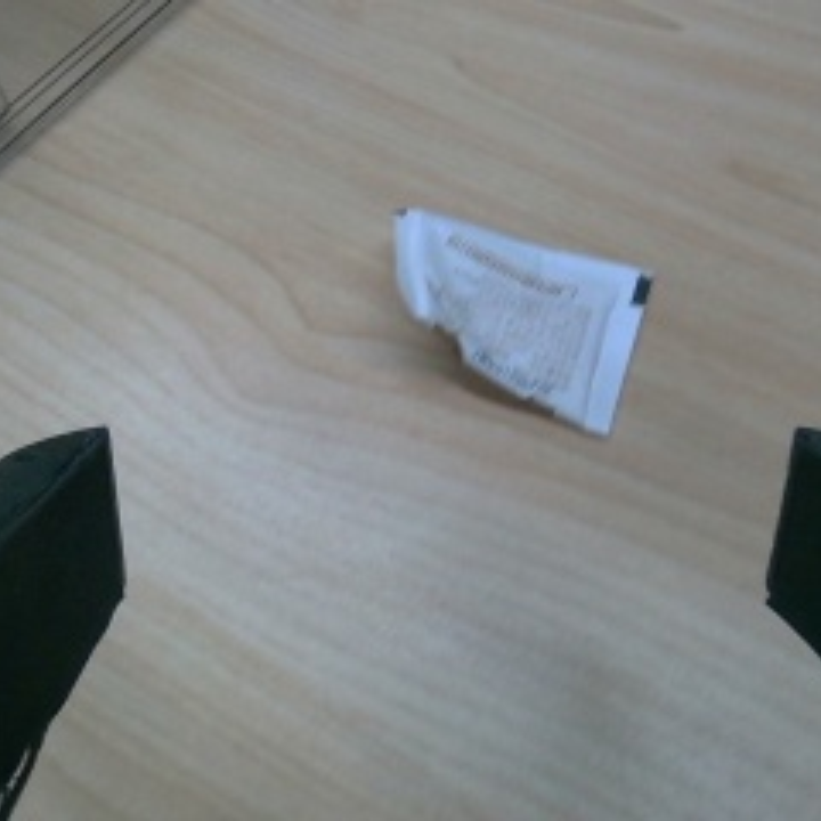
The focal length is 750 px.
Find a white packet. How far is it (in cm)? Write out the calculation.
Location: (535, 306)
Endpoints: (401, 293), (629, 355)
Span in the image = √((629 − 401)² + (355 − 293)²) = 236 px
Actual span ≈ 5.8 cm
Distance = focal length × actual span / span in the image = 750 × 5.8 / 236 = 18.4 cm
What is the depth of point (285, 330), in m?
0.19
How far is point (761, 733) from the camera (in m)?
0.14
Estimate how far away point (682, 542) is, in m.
0.16
